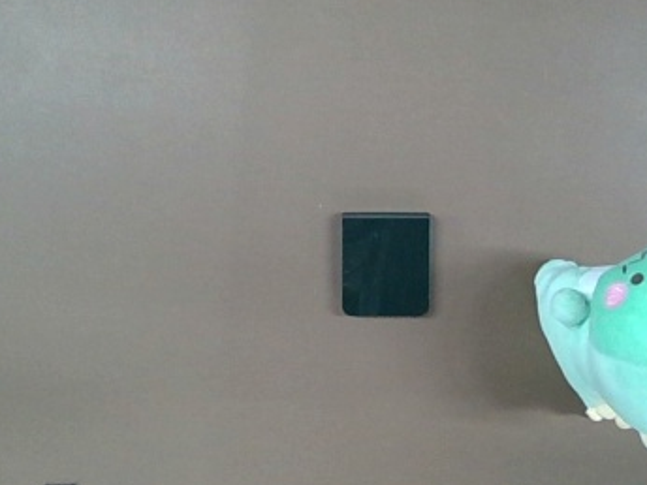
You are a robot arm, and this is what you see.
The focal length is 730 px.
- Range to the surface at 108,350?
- 62.5 cm
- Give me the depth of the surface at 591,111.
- 57.9 cm
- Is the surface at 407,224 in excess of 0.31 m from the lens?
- yes
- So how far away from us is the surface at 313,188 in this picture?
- 60.0 cm
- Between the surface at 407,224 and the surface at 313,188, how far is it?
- 8.2 cm
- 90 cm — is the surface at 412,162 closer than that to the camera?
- yes
